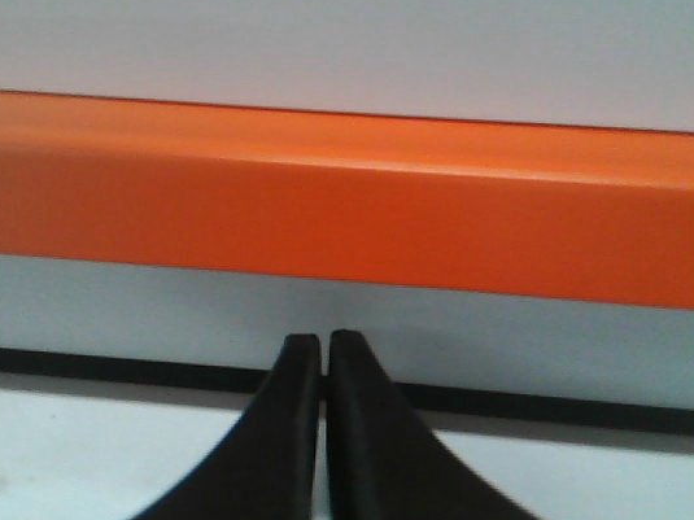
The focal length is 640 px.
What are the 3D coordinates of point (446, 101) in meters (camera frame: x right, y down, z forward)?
(0.019, -0.029, 0.117)

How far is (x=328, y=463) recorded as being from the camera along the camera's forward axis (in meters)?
0.109

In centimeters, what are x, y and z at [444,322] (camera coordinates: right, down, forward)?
(2.1, 1.3, 13.7)

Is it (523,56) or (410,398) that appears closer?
(523,56)

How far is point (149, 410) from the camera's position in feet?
0.474

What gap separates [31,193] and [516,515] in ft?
0.311

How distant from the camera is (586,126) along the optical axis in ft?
0.387

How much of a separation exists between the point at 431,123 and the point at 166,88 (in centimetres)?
5.1

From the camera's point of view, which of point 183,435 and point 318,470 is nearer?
point 318,470

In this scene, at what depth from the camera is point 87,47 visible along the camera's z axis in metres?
0.116

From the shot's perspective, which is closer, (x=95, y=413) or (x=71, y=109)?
(x=71, y=109)

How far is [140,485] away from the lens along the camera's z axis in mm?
132

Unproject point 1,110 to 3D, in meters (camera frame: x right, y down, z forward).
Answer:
(-0.065, -0.028, 0.117)

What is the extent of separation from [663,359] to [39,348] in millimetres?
140

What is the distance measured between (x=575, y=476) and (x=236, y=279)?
0.081 metres

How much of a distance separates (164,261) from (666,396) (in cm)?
11.1

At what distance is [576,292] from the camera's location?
113 millimetres

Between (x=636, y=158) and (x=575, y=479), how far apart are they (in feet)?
0.224

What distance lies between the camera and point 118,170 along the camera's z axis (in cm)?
10.9

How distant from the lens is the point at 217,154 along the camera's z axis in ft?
0.354

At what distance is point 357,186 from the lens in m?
0.108
